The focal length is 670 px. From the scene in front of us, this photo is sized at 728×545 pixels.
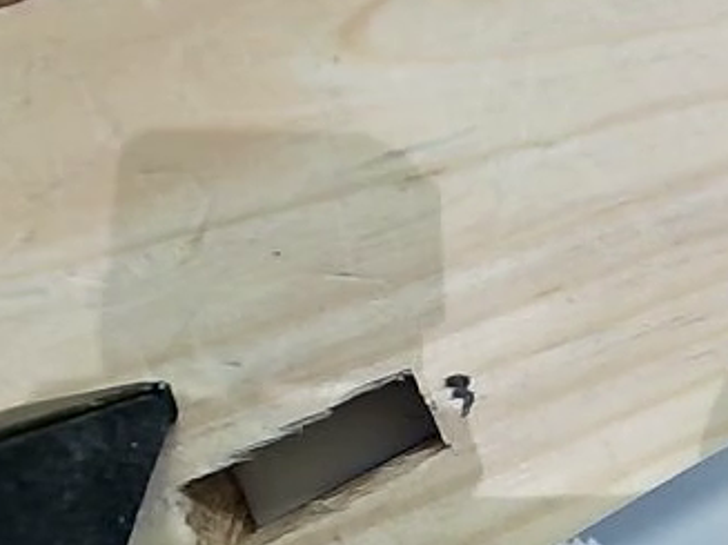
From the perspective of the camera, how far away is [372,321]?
106 mm

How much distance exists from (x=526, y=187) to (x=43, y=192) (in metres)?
0.073

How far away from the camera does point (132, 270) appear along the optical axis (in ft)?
0.360

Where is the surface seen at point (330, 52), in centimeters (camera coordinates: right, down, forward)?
(-0.5, -3.5, 11.8)

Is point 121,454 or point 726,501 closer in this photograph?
point 121,454

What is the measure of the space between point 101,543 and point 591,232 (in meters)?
0.084

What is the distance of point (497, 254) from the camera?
0.356 feet

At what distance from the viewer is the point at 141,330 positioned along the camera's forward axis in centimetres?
10.7

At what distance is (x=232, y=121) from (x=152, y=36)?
18 millimetres

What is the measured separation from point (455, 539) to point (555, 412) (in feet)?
0.081

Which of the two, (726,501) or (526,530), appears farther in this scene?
(726,501)

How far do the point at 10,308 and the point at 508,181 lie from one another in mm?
77

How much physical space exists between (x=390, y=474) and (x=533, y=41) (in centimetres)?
7.7

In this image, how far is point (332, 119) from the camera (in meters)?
0.115

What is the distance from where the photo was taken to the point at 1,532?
7.4 centimetres

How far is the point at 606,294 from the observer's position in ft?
0.348

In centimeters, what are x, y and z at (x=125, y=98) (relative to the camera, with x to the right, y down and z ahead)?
(-3.5, -2.6, 11.7)

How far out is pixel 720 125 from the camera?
0.375 ft

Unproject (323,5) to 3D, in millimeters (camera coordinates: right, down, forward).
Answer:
(-6, -43, 121)

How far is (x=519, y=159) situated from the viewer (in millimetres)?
113
